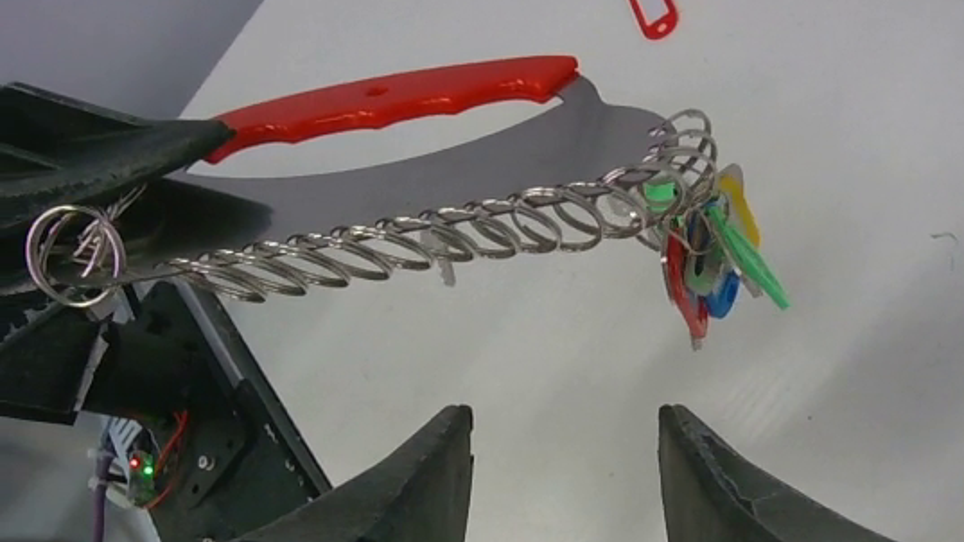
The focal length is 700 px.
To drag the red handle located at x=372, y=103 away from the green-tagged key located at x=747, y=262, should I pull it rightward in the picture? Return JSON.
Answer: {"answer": "no"}
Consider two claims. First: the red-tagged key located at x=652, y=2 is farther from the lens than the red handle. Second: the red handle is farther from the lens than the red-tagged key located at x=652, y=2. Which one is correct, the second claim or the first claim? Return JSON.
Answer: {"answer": "the first claim"}
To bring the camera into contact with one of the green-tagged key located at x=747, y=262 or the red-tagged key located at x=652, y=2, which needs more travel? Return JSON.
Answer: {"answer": "the red-tagged key"}
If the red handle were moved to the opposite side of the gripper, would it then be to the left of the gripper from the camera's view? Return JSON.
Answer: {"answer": "no"}
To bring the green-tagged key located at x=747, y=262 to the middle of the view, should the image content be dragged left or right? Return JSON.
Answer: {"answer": "left"}
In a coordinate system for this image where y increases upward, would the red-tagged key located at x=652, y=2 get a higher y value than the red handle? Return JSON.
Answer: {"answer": "yes"}
